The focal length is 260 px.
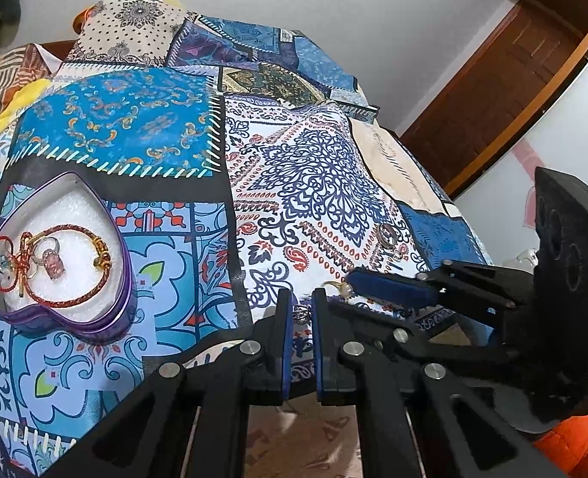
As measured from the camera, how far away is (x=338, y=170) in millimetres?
221

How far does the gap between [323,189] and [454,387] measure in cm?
16.8

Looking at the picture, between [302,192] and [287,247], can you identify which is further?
[302,192]

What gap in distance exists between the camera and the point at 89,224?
12.0 centimetres

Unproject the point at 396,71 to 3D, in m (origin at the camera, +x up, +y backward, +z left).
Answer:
(1.230, -1.540, -0.743)

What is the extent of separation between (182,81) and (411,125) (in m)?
2.18

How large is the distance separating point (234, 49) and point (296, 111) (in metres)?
0.37

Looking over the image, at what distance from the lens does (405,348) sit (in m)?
0.11

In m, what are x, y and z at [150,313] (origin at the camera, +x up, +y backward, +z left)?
(-0.045, -0.136, 0.085)

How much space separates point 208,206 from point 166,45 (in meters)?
0.46

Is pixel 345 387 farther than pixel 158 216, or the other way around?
pixel 158 216

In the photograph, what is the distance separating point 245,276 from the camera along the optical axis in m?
0.14

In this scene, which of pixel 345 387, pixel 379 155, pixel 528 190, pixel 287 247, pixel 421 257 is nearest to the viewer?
pixel 345 387

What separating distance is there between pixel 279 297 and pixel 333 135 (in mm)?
202

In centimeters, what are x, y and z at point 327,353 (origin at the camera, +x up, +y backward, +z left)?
(-3.7, -7.8, -1.1)

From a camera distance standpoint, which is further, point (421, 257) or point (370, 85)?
point (370, 85)

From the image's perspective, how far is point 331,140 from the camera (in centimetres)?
24.7

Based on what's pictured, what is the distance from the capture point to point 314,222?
0.18 metres

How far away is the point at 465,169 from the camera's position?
3.534ft

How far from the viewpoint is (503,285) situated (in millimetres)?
126

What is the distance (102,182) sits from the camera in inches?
6.40

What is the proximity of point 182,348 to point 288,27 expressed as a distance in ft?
5.18

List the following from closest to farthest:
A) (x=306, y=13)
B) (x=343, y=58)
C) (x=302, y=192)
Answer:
(x=302, y=192) < (x=306, y=13) < (x=343, y=58)
